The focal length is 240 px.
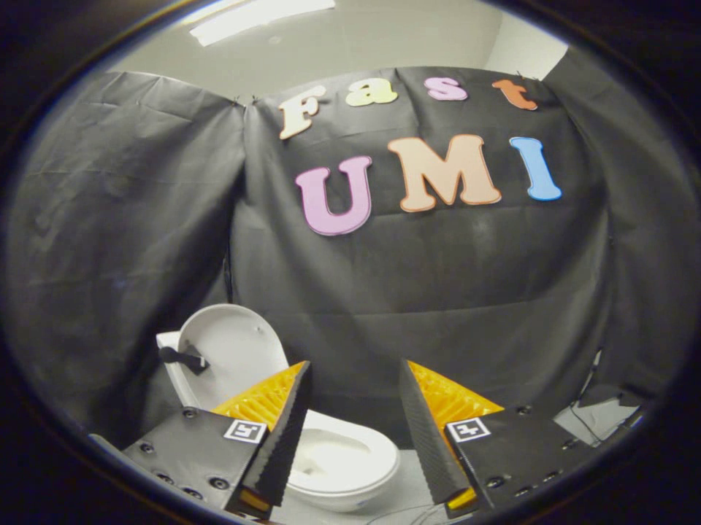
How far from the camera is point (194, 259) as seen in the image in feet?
2.47

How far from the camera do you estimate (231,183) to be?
888mm

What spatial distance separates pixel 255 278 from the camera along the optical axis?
0.88 meters

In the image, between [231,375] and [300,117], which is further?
[300,117]

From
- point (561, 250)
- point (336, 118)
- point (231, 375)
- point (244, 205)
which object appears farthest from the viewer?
point (244, 205)

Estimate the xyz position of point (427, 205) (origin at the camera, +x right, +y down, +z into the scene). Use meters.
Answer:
(0.233, -0.200, 0.686)

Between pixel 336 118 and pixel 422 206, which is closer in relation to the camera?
pixel 422 206

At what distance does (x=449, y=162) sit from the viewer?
66.0 cm

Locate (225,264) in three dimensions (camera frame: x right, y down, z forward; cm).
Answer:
(-51.8, 0.4, 90.1)

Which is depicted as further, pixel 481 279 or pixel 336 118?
pixel 336 118

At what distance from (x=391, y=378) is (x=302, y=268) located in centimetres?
54.1

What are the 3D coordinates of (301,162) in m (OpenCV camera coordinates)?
(-0.201, -0.459, 0.870)

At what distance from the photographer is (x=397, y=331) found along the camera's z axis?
719 millimetres

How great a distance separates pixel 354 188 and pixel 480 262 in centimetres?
49.0

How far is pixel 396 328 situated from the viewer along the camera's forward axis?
2.364 ft

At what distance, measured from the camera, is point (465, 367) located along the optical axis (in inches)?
25.17

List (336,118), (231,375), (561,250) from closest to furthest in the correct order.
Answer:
(231,375)
(561,250)
(336,118)

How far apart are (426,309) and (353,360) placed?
0.32 meters

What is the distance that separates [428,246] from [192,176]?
0.94 metres

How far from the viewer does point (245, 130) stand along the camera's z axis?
0.95m

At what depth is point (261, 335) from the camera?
60.7 centimetres

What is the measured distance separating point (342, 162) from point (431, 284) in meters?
0.57

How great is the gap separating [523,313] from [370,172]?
73.8cm
